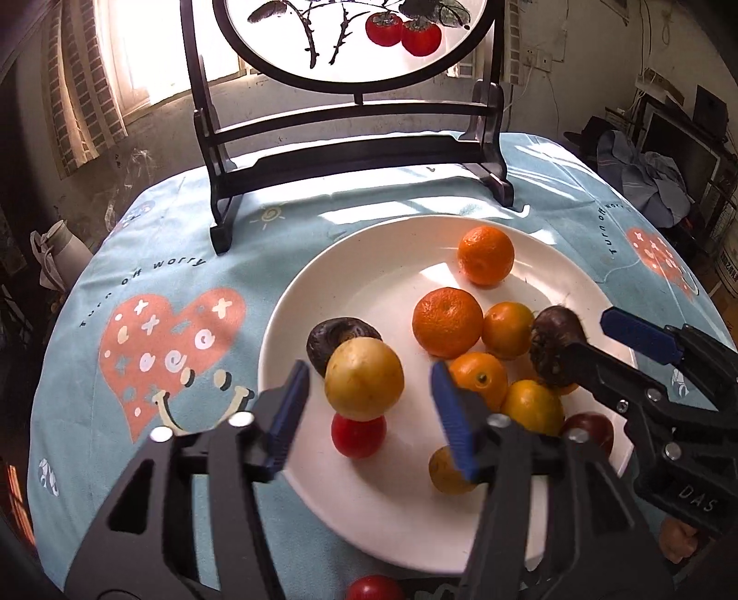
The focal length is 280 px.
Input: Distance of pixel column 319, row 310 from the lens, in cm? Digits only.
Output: 19.3
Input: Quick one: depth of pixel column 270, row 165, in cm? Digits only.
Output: 28.9
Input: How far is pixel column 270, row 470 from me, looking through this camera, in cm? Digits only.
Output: 6.0
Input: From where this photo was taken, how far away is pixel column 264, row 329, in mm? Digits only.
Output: 200
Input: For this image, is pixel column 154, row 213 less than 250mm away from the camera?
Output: No.
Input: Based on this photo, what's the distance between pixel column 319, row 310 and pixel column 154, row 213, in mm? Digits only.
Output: 357
